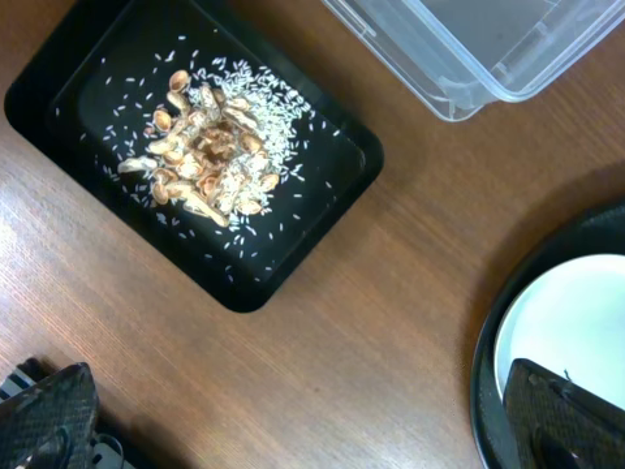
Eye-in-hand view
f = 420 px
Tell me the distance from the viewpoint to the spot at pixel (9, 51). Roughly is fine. 37cm
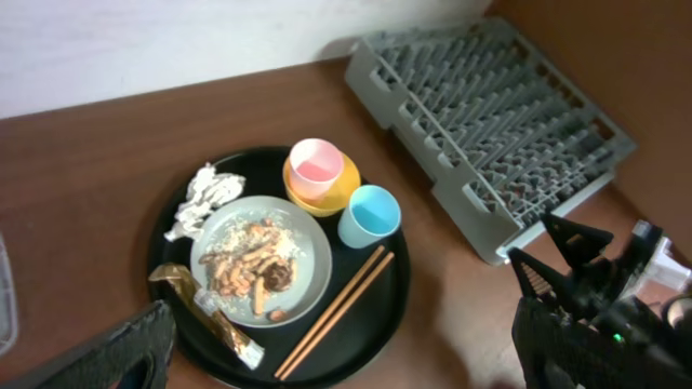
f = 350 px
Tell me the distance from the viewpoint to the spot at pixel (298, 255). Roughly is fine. 51cm
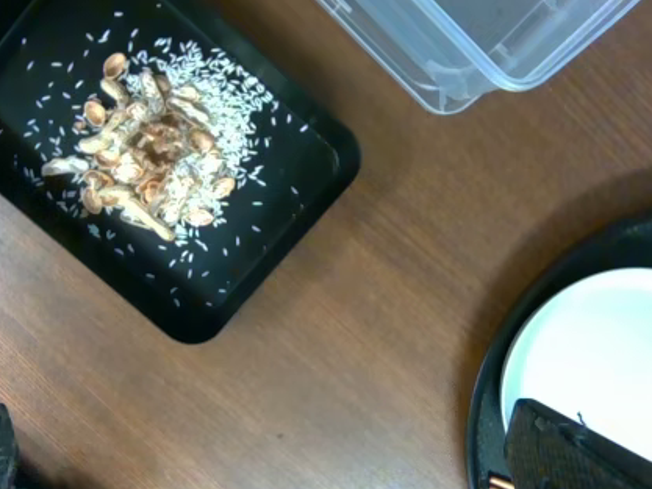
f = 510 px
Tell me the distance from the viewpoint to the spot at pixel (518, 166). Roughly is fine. 40cm
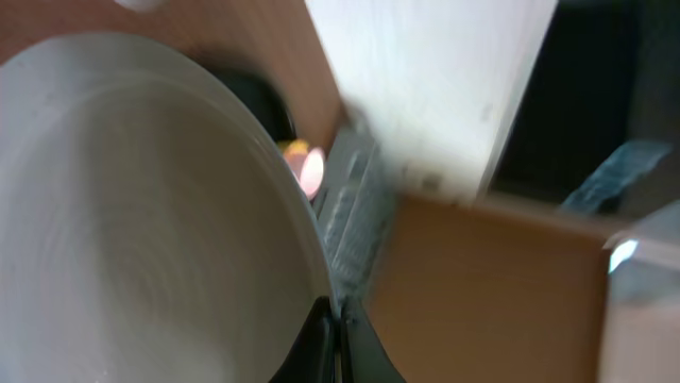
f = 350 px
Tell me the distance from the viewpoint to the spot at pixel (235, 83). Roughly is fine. 46cm
